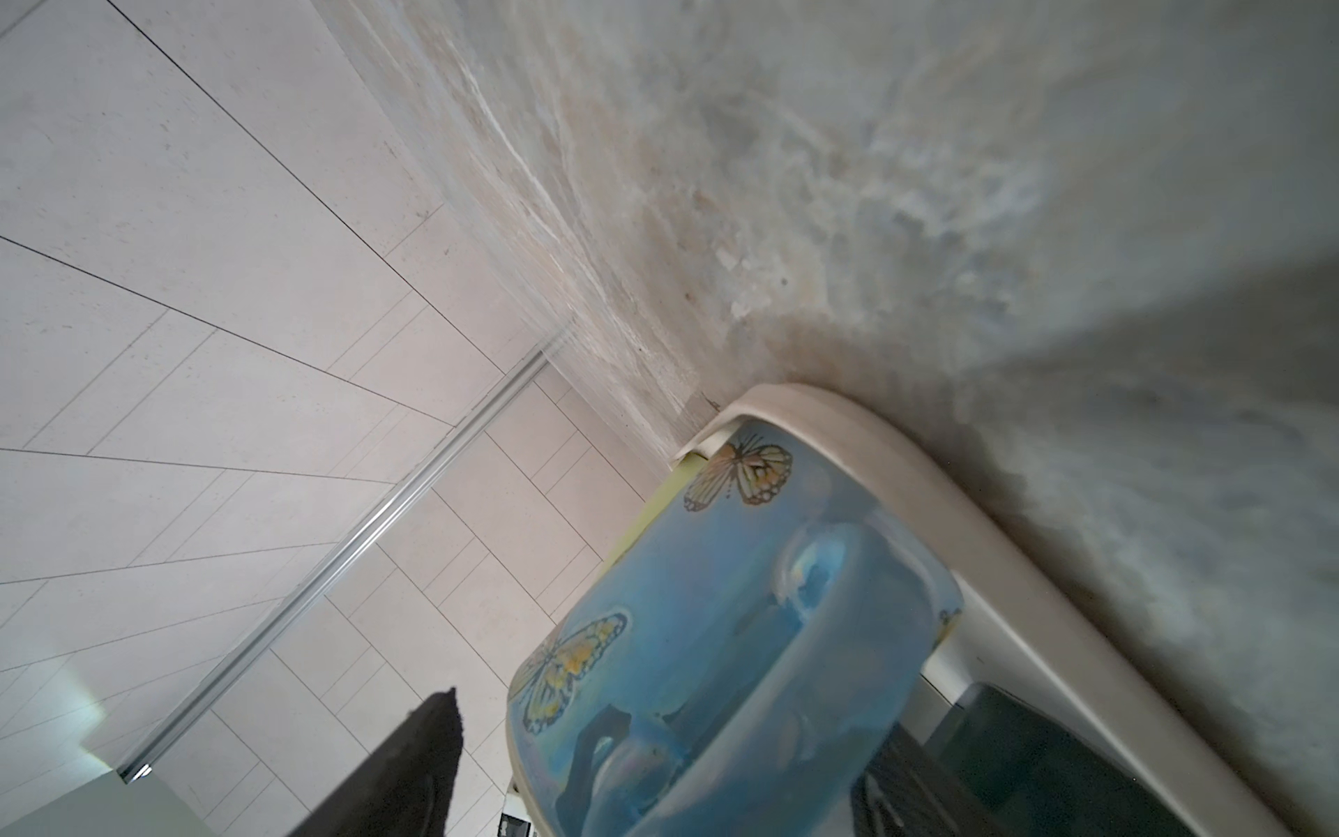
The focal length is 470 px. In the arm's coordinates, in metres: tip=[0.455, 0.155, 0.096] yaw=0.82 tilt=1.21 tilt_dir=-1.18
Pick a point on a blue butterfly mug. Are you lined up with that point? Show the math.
Blue butterfly mug: at (639, 754)
Going straight down, the gripper lands at: (899, 453)
Gap right in the picture ≈ -0.002 m
Gap up in the picture ≈ 0.015 m, after correcting for the viewing angle (in raw pixels, the point is below the landing spot)
Picture right, in the arm's axes = (cos(yaw), sin(yaw)) = (cos(0.82), sin(0.82)) = (0.682, 0.731)
Picture up, in the arm's axes = (-sin(yaw), cos(yaw)) = (-0.731, 0.682)
Move = gap right × picture right + gap up × picture up = -0.002 × (0.682, 0.731) + 0.015 × (-0.731, 0.682) = (-0.012, 0.009) m
Target = tip + move = (0.455, 0.155) + (-0.012, 0.009) = (0.443, 0.164) m
Distance to move = √((-0.012)² + 0.009²) = 0.015 m
Lined up (within 0.02 m)? 0.015 < 0.02, so yes
